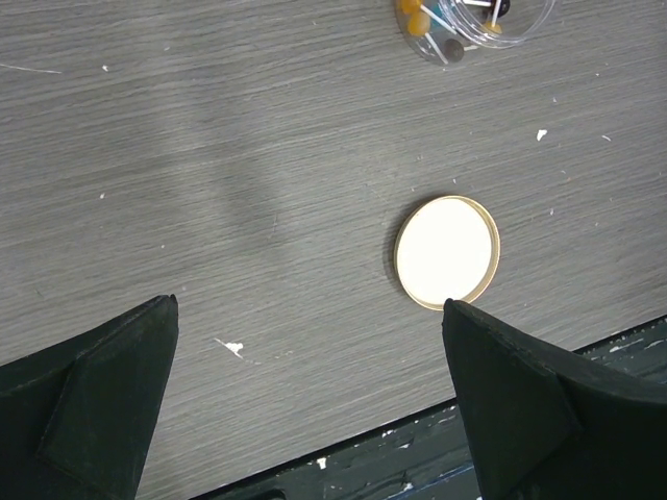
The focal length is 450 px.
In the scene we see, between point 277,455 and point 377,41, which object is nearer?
point 377,41

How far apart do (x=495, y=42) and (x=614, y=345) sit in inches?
11.34

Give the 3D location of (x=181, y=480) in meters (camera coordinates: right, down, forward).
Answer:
(-0.106, 0.161, 0.306)

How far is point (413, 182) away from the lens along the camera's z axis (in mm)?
325

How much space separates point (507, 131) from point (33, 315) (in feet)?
1.132

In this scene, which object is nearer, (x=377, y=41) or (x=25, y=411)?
(x=25, y=411)

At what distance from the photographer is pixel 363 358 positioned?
0.336 m

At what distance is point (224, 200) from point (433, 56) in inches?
6.86

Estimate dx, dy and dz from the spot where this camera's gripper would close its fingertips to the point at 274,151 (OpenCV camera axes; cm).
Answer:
(-3.0, -8.2, 14.1)

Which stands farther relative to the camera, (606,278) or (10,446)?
(606,278)

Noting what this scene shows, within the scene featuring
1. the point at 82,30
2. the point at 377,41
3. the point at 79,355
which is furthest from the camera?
the point at 377,41

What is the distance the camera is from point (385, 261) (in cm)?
32.8

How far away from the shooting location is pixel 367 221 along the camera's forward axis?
0.319 meters

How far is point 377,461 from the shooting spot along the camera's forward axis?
1.163ft

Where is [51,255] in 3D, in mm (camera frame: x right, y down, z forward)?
(-167, 3, 258)

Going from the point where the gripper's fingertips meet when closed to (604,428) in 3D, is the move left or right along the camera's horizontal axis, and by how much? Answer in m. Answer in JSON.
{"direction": "right", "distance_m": 0.048}

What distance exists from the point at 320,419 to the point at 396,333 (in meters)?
0.085

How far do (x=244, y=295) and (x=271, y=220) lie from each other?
0.053m

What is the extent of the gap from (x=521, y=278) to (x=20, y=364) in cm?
35.6

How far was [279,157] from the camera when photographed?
292 mm

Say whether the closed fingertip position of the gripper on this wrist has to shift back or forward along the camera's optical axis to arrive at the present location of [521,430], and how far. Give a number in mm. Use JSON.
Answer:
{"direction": "back", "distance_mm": 55}

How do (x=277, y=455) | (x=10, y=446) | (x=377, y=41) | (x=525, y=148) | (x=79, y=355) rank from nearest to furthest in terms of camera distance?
(x=10, y=446)
(x=79, y=355)
(x=377, y=41)
(x=277, y=455)
(x=525, y=148)

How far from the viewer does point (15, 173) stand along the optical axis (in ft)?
0.805

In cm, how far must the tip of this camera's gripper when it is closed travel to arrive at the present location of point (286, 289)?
16.1

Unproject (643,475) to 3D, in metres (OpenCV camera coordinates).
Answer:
(0.042, 0.030, 0.061)

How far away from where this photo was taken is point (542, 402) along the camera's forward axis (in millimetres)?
86

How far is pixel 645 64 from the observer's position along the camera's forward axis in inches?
14.72
